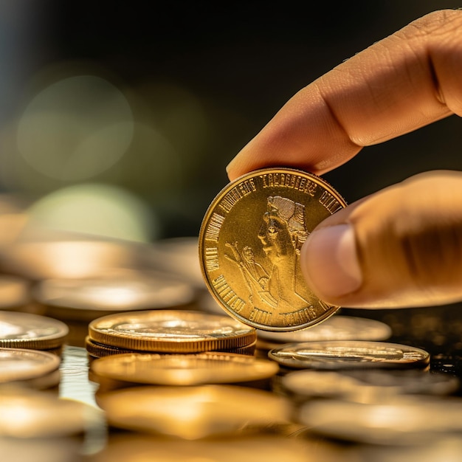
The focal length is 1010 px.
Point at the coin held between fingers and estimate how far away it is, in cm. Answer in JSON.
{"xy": [266, 246], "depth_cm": 16.4}
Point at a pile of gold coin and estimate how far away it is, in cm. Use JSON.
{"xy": [168, 333], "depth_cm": 16.9}
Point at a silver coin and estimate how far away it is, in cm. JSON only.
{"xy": [367, 384], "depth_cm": 14.9}
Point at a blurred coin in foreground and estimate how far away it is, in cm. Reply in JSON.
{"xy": [192, 409], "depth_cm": 13.6}
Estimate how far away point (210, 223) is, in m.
0.163
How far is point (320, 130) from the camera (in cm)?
17.7
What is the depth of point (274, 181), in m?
0.164
